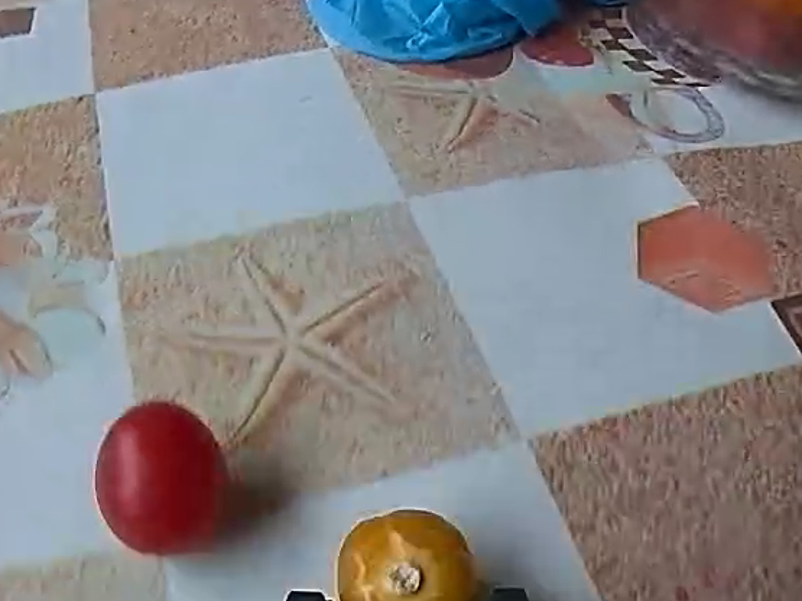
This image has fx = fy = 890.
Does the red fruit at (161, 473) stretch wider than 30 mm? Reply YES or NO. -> NO
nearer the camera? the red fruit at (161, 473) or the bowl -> red fruit
